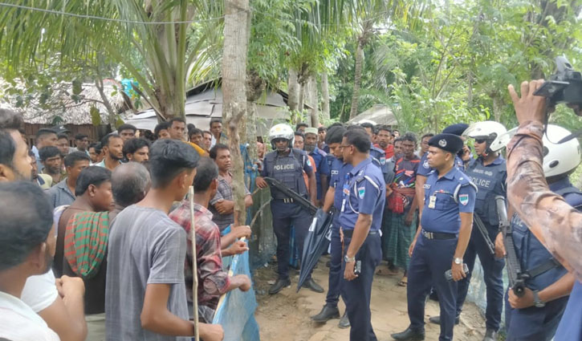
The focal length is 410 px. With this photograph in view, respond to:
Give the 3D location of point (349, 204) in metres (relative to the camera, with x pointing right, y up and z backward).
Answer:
(0.57, -0.33, -4.02)

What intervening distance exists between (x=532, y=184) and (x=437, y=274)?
9.06 feet

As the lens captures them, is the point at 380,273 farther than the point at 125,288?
Yes

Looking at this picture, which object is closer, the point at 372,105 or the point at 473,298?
the point at 473,298

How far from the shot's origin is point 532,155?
141 centimetres

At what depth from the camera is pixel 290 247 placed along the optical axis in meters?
6.20

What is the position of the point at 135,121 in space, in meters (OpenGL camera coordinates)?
(-4.07, 1.28, -10.77)

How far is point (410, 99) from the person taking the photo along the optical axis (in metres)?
10.8

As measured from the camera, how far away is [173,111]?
21.7 ft

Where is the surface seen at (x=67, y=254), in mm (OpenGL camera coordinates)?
(-1232, -465, -2277)

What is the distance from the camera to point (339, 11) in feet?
24.0

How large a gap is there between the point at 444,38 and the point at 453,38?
48cm

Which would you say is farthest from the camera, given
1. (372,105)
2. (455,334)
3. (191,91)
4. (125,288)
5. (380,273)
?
(372,105)

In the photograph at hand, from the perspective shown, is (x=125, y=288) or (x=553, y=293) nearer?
(x=125, y=288)

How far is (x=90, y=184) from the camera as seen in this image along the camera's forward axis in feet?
8.43

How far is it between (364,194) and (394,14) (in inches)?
193

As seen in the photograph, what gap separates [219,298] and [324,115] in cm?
1429

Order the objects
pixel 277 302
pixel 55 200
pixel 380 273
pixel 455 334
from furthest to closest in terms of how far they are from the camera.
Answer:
pixel 380 273 → pixel 277 302 → pixel 455 334 → pixel 55 200

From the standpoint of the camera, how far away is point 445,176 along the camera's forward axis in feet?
12.9

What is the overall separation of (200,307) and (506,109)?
6.90m

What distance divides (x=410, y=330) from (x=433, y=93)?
5919mm

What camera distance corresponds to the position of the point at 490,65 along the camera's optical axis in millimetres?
6422

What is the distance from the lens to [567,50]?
5250mm
